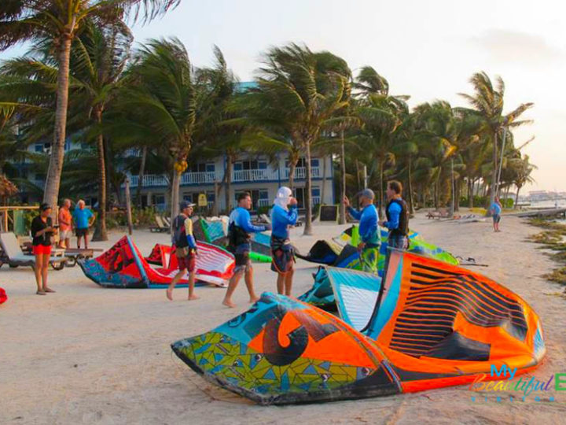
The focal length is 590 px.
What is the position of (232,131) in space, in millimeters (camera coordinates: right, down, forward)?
(-2413, -3882, 28251)

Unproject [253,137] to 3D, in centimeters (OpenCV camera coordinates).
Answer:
(-119, -305, 2403)

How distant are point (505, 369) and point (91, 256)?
11.5 m

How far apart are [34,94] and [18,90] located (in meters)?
0.50

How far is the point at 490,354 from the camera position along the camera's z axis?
444 cm

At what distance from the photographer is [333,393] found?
12.9 feet

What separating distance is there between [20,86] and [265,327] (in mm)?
15470

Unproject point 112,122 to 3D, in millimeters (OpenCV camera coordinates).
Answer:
(-5899, -3108, 20565)

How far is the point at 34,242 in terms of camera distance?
30.4 ft

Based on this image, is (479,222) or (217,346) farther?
(479,222)

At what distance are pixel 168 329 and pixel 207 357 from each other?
2.53 meters

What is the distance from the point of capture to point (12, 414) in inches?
159

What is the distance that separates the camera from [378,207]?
43.9 metres

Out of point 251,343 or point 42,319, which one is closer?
point 251,343

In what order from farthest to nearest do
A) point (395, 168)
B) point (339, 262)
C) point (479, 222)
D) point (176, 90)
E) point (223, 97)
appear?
point (395, 168)
point (479, 222)
point (223, 97)
point (176, 90)
point (339, 262)

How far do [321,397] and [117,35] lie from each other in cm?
1880

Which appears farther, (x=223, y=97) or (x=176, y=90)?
(x=223, y=97)

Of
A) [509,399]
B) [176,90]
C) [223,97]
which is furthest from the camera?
[223,97]

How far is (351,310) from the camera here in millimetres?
5765

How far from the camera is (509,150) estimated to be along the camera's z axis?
55729 mm

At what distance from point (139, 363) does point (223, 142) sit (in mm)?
22621

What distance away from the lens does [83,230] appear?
16.5m

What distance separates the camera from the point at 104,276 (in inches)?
411
